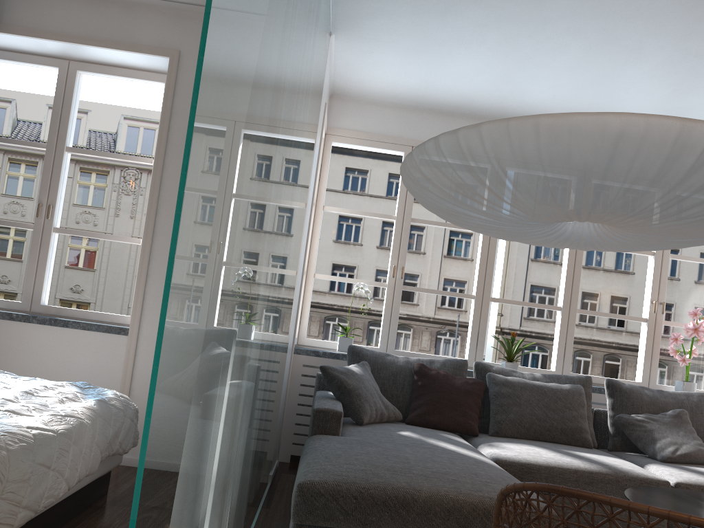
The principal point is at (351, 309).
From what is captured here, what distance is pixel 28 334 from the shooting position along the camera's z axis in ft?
11.9

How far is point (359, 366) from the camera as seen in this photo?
385 cm

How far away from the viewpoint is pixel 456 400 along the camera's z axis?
382 cm

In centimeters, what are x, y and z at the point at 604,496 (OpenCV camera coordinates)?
(42, 31, 102)

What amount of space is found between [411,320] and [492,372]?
5558 cm

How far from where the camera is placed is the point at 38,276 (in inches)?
153

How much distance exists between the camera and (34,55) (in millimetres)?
3955

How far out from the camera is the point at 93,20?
147 inches

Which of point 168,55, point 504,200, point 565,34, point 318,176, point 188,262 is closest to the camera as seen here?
point 188,262

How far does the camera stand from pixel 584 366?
50.8 m

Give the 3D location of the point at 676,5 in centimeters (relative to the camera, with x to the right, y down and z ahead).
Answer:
(163, -152, 304)

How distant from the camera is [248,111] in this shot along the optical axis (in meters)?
1.27

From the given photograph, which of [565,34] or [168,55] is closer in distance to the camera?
[565,34]

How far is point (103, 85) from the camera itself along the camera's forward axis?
100 ft

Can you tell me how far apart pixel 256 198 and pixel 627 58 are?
305 centimetres

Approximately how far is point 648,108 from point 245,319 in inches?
150

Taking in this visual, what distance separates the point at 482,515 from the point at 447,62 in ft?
9.72

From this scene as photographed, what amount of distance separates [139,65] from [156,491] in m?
3.68

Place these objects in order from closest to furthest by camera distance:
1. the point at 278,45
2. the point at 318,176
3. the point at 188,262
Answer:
1. the point at 188,262
2. the point at 278,45
3. the point at 318,176

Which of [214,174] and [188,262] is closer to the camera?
[188,262]

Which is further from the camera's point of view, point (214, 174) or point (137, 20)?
point (137, 20)

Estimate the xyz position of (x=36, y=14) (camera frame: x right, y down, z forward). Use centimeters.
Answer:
(-193, -180, 372)

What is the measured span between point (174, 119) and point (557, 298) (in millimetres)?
52295
